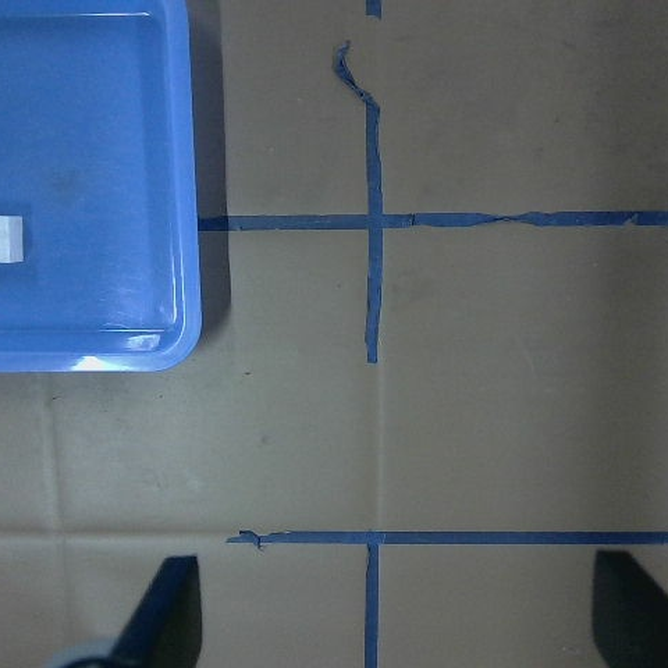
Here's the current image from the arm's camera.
sideways + vertical offset from gripper axis to the blue tray at (43,110)
(Unit: m) -> I'd say 0.222 m to the left and 0.186 m up.
How much reach is still needed along the approach axis to get level with the blue tray at (43,110) (m)? -> The blue tray at (43,110): 0.303 m.
